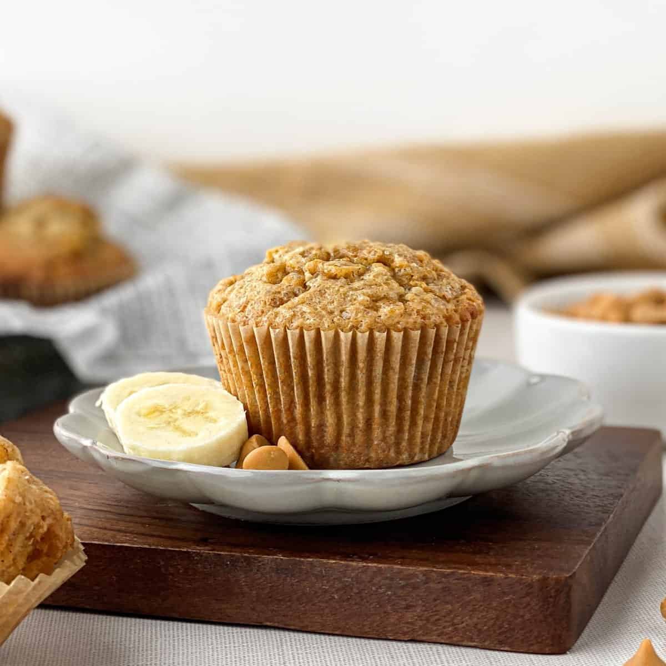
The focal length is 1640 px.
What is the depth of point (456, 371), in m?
0.451
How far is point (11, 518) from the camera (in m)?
0.375
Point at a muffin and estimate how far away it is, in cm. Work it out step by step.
Position in the image: (349, 351)
Endpoints: (207, 321), (469, 377)
Apparent size = sqrt((469 - 207)^2 + (377 - 321)^2) = 268 px
True size: about 7.2 cm
Distance = focal length * true size / apparent size = 1640 * 7.2 / 268 = 44.1 cm
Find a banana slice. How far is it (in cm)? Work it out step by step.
Position in the image: (183, 423)
Endpoints: (114, 417), (247, 429)
Apparent size = sqrt((247 - 114)^2 + (429 - 417)^2) = 134 px
True size: about 3.5 cm
Distance = focal length * true size / apparent size = 1640 * 3.5 / 134 = 42.8 cm
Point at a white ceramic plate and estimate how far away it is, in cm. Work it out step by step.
Position in the image: (369, 495)
Endpoints: (65, 447), (596, 427)
Apparent size = sqrt((596 - 65)^2 + (447 - 427)^2) = 531 px
True size: about 13.6 cm
Distance = focal length * true size / apparent size = 1640 * 13.6 / 531 = 42.0 cm
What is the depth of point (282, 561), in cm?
40.4
